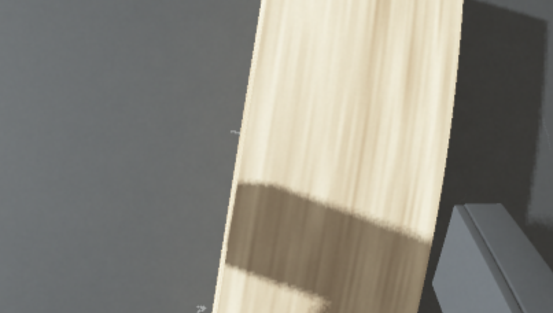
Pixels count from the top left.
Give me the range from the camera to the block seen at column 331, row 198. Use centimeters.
13.4 centimeters
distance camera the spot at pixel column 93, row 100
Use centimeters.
16.1 centimeters
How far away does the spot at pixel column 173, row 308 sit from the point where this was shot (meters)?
0.166 meters
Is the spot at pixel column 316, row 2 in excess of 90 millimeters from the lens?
Yes
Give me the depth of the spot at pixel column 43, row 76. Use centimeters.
15.8 centimeters
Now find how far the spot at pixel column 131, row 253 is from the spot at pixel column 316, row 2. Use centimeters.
10.2 centimeters
